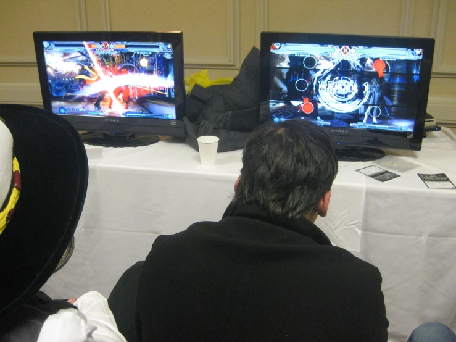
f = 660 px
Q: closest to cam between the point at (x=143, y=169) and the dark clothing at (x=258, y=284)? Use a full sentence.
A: Between the point at (x=143, y=169) and the dark clothing at (x=258, y=284), the one more in the foreground is the dark clothing at (x=258, y=284).
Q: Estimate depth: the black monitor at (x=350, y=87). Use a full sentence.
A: The distance between the lens and the black monitor at (x=350, y=87) is 216 cm.
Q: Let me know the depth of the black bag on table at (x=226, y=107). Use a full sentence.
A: Seen from the camera, the black bag on table at (x=226, y=107) lies at a depth of 232 cm.
